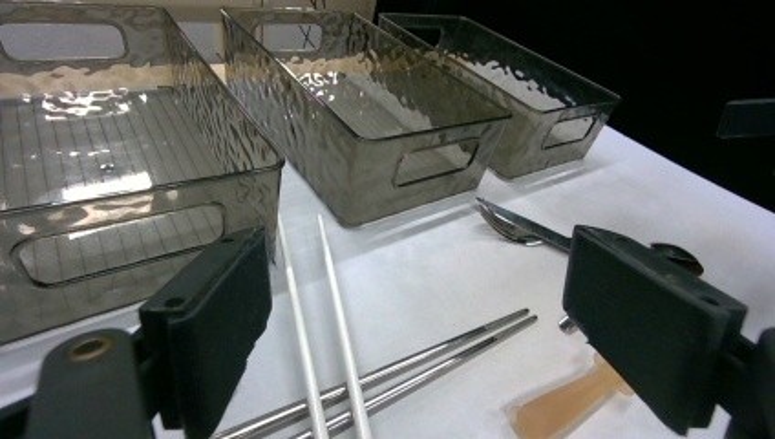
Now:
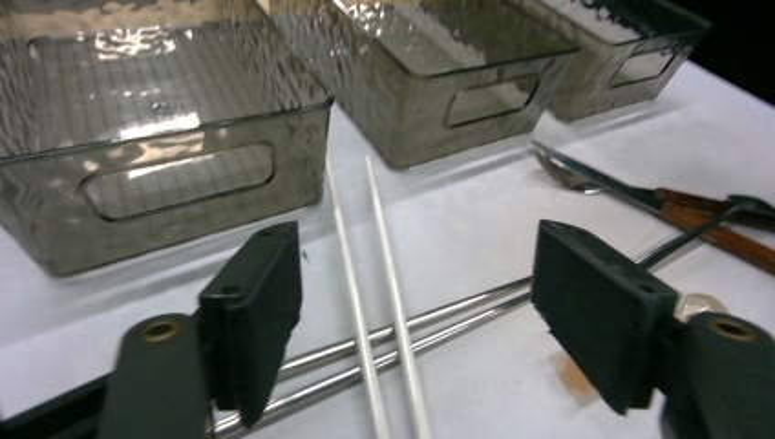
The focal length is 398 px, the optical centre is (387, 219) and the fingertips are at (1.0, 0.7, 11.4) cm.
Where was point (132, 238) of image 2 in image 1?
[67, 304]
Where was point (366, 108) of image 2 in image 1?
[318, 169]
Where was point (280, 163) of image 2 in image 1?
[231, 223]
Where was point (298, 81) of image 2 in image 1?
[251, 144]
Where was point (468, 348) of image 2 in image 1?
[422, 403]
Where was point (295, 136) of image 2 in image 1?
[247, 196]
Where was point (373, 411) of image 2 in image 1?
out of view
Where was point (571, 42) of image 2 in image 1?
[504, 110]
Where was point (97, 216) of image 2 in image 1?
[29, 282]
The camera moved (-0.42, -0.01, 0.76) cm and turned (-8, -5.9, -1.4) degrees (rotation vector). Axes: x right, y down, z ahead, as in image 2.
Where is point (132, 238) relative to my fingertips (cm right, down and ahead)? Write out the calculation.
Same point in image 1: (67, 304)
Lens distortion: small
Without the rotation = (67, 304) rotated by (8, 5.9, 1.4) degrees = (133, 237)
Shift in x = 133 - 132 = 1 px, too small to triangulate
Depth ≈ 19.7 cm
Right of the camera = (x - centre x) × depth / focal length = (132 - 387) × 19.7 / 398 = -12.6 cm
Down from the camera = (y - centre y) × depth / focal length = (238 - 219) × 19.7 / 398 = 0.9 cm
Offset = (right, down, depth) - fingertips = (-12.6, 0.9, 19.7) - (1.0, 0.7, 11.4) = (-13.6, 0.2, 8.3) cm
Between the fingers? no
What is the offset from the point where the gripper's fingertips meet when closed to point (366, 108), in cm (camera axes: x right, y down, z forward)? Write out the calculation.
Same point in image 1: (318, 169)
Lens distortion: small
Without the rotation = (318, 169) rotated by (8, 5.9, 1.4) degrees = (360, 111)
Shift in x = 360 - 366 = -6 px, too small to triangulate
Depth ≈ 29.0 cm
Right of the camera = (x - centre x) × depth / focal length = (366 - 387) × 29.0 / 398 = -1.5 cm
Down from the camera = (y - centre y) × depth / focal length = (108 - 219) × 29.0 / 398 = -8.1 cm
Offset = (right, down, depth) - fingertips = (-1.5, -8.1, 29.0) - (1.0, 0.7, 11.4) = (-2.5, -8.8, 17.6) cm
Between the fingers? no
